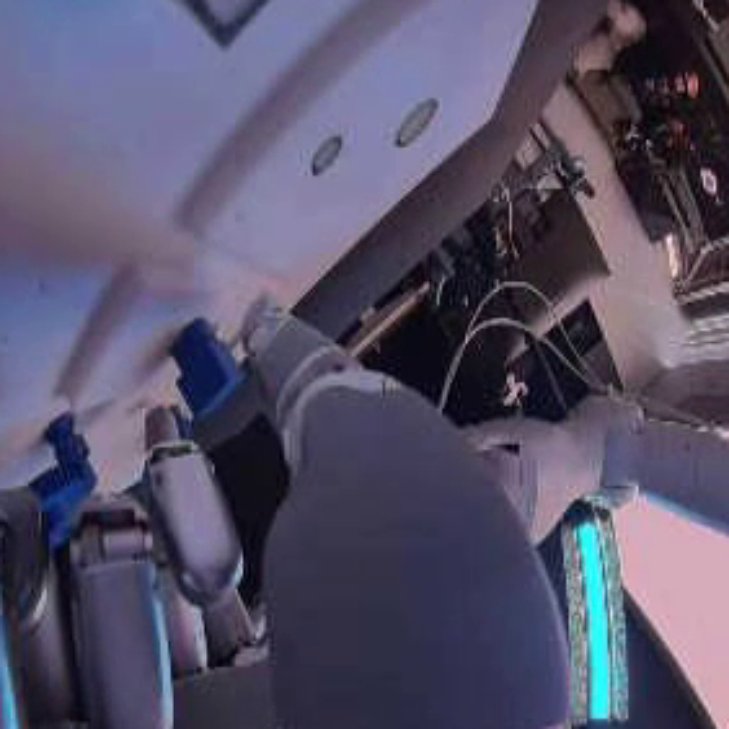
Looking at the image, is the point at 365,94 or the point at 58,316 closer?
the point at 58,316

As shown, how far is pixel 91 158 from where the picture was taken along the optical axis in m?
0.050

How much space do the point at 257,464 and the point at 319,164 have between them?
1.401 m

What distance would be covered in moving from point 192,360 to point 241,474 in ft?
4.098

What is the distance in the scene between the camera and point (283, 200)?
0.114m

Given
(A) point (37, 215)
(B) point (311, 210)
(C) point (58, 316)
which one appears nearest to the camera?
(A) point (37, 215)

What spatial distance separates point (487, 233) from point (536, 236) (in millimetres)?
789

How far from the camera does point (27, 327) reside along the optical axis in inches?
2.28

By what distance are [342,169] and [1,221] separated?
110 mm

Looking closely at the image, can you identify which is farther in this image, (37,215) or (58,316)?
(58,316)

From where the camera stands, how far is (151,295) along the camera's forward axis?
92 millimetres

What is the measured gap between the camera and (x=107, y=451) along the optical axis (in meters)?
0.159

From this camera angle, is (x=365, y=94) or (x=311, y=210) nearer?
(x=365, y=94)

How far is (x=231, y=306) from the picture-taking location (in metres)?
0.149

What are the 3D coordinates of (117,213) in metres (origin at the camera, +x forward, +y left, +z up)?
(0.064, 0.053, 0.031)

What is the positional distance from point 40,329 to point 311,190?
9.5cm

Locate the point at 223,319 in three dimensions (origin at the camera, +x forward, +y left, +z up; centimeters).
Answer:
(15.1, 6.3, 1.8)

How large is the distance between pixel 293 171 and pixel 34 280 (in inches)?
3.00

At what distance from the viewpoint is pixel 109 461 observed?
0.572ft

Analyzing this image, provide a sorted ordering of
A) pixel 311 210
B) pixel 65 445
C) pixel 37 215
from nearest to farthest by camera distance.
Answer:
1. pixel 37 215
2. pixel 65 445
3. pixel 311 210

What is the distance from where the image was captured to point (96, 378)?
0.091 m

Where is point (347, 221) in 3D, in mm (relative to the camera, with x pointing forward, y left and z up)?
(179, 7, 59)

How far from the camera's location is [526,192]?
136.0cm
